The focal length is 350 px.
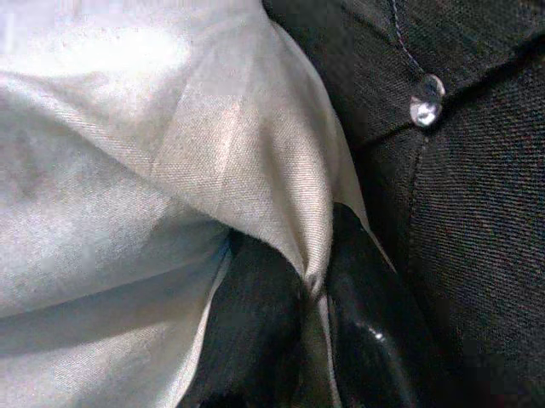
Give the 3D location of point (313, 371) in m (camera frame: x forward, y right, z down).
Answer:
(0.068, 0.008, 0.034)

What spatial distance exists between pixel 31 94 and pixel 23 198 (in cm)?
2.1

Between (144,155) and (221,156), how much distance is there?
1.5 cm

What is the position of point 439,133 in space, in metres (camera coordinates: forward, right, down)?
(0.103, 0.050, -0.020)

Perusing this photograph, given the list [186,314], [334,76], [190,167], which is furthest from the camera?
[334,76]

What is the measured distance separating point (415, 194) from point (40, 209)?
4.13 inches

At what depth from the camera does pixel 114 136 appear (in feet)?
0.22

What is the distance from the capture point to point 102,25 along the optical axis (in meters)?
0.10

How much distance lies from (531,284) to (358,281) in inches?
2.05

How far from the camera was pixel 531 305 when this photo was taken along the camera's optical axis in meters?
0.09

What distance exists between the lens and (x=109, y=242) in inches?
2.66

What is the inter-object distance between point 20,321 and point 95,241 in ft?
0.09

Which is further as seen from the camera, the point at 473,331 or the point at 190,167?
the point at 473,331

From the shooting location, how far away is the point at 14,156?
71mm

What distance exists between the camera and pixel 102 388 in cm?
8.1

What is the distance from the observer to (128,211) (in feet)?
0.22

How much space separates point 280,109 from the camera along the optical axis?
7.7 centimetres

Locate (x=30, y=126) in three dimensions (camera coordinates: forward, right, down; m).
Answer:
(0.071, -0.049, -0.015)

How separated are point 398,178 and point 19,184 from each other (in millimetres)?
110

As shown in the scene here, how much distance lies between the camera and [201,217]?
0.232ft

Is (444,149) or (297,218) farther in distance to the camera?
(444,149)

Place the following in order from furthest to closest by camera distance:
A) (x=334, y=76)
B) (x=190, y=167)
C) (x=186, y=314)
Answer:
(x=334, y=76) → (x=186, y=314) → (x=190, y=167)

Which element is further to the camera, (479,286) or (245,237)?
(479,286)
